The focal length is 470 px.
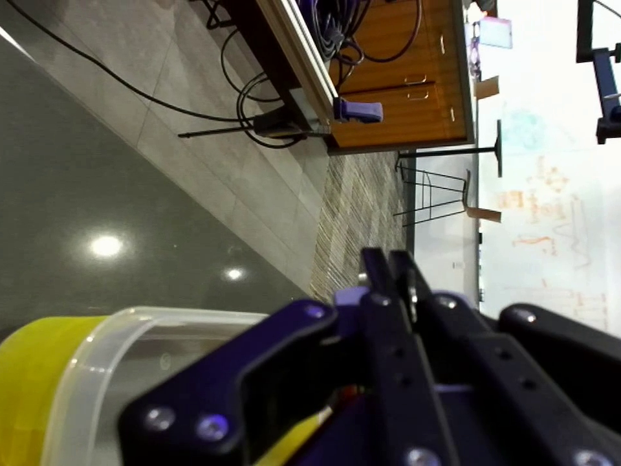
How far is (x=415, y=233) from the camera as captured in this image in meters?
5.38

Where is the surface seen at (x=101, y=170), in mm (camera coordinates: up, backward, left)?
(30, -230, 102)

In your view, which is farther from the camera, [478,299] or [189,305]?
[478,299]

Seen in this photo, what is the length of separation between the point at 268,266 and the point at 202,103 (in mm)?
1477

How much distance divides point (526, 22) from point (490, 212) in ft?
6.58

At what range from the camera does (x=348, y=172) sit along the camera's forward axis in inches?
138.03

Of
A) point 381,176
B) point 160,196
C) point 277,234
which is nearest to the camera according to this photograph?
point 160,196

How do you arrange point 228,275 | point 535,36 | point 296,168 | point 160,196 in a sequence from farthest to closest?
point 535,36 → point 296,168 → point 228,275 → point 160,196

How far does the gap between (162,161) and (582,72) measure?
4682 millimetres

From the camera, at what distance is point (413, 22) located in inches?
82.16

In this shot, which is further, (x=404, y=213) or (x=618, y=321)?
(x=404, y=213)

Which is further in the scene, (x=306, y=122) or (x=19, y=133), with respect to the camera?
(x=306, y=122)

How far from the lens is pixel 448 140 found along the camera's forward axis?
8.938 feet

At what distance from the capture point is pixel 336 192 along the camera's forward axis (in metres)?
3.25

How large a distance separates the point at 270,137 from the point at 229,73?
4.415 ft

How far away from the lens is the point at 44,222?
0.660ft

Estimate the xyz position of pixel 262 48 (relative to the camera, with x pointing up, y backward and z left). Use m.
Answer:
(0.197, -0.504, 0.051)

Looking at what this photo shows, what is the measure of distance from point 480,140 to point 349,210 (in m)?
2.33

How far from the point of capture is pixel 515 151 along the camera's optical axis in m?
4.96

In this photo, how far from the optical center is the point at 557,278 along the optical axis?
4781 millimetres

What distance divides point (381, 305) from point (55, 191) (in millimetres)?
162

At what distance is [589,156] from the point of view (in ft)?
15.40

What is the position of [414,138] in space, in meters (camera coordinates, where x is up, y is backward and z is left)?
(0.558, -2.801, -0.614)
